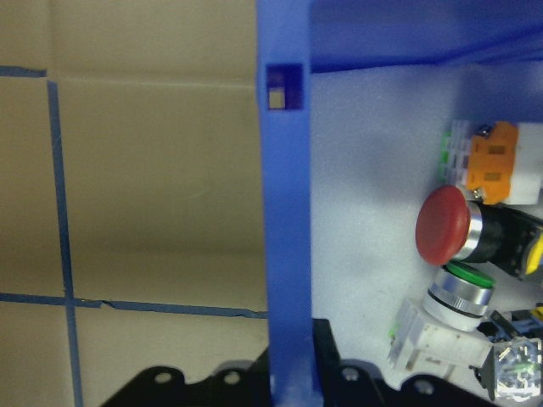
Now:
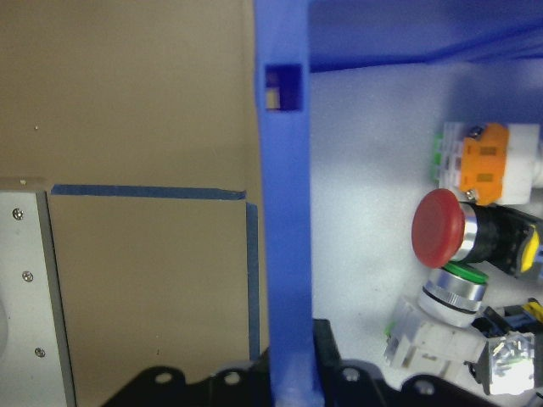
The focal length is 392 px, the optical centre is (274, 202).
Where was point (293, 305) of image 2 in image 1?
moved
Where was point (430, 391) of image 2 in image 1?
on the gripper
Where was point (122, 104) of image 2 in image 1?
out of view
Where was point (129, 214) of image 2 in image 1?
out of view
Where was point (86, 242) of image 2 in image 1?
out of view
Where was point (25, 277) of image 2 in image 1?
out of view
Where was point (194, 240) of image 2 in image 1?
[4, 115]
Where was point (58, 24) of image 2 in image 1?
out of view
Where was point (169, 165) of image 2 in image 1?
out of view
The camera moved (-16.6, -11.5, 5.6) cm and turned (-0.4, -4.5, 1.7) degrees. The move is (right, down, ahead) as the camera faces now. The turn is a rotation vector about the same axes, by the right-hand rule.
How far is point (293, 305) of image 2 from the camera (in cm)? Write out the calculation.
In image 1: it moved, so can't triangulate
Estimated depth ≈ 10.4 cm
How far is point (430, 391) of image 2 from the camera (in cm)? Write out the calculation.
In image 1: it moves with the camera, so can't triangulate
Estimated depth ≈ 10.5 cm
